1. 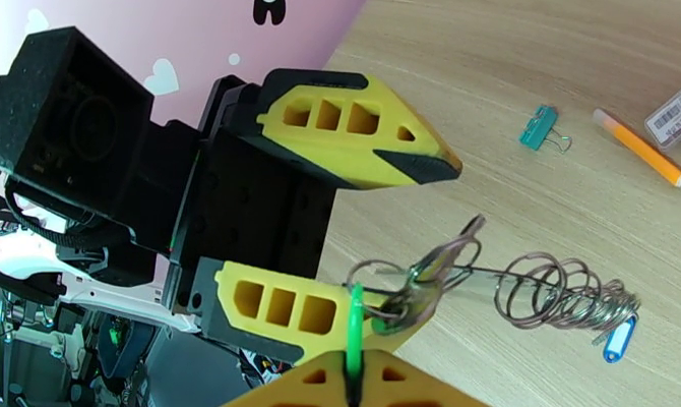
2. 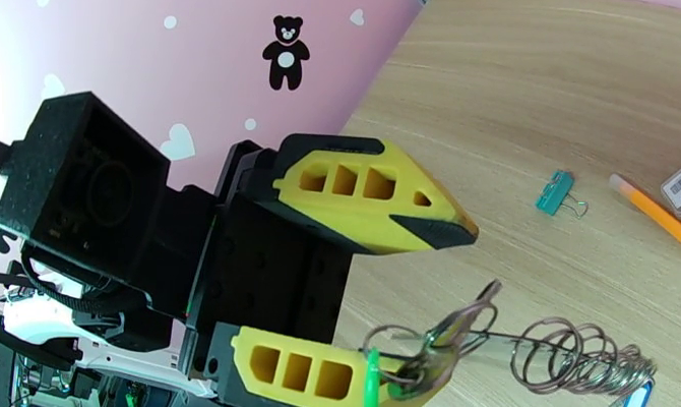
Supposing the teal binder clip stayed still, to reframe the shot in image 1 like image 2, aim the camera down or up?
up

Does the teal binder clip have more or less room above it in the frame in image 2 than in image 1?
more

